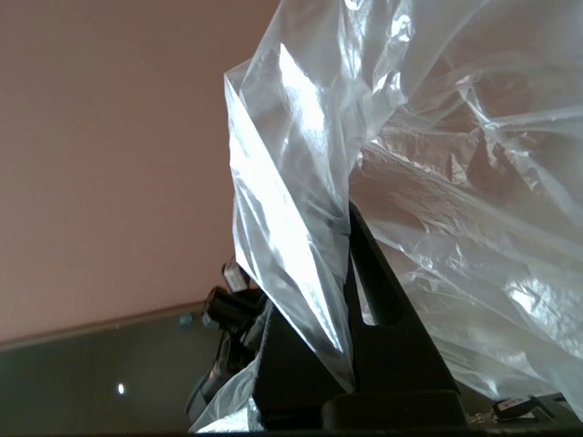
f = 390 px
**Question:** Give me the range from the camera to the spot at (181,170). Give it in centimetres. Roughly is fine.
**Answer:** Approx. 75 cm.

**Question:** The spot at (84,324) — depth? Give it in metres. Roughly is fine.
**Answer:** Approx. 0.88 m.

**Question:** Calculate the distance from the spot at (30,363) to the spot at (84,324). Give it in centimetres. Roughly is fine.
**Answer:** Approx. 16 cm.

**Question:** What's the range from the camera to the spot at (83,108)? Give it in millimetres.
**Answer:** Approx. 684 mm.

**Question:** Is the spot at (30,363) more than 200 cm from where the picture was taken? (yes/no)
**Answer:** No.

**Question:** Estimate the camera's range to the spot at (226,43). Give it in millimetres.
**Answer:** Approx. 646 mm.

